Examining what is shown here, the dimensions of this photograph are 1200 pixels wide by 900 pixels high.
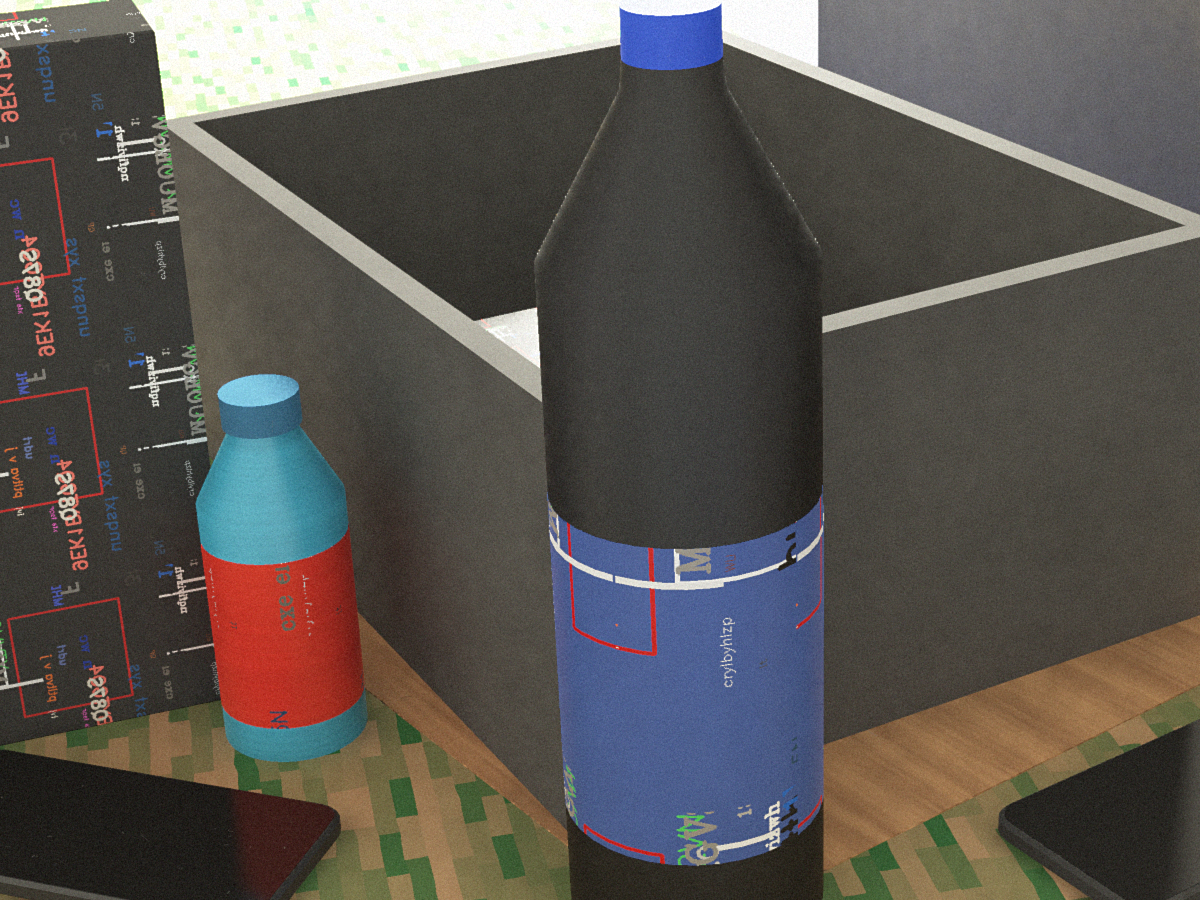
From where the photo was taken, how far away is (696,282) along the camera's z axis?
2.144 feet

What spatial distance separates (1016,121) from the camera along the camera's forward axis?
1.938 meters

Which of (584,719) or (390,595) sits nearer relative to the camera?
(584,719)

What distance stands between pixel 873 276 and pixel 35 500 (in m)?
0.426

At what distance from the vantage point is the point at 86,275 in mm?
833

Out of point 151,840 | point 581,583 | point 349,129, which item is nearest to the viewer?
point 581,583

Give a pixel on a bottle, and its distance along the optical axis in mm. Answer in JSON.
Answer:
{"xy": [280, 580], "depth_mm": 843}

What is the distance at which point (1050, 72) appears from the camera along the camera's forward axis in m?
1.849

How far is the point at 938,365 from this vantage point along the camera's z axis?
2.721 feet

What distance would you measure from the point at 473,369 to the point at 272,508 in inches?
3.83

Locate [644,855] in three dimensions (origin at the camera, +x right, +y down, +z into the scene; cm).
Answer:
(1.4, 13.2, 73.6)

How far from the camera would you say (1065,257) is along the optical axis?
85.6 cm

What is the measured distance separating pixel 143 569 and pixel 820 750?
11.40 inches

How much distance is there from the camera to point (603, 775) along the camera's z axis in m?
0.733

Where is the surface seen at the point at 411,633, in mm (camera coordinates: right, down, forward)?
(-77, 75, 925)

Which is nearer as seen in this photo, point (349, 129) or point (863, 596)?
point (863, 596)

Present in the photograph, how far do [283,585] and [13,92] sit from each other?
20.2 cm

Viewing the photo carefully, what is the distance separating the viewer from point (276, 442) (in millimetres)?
837
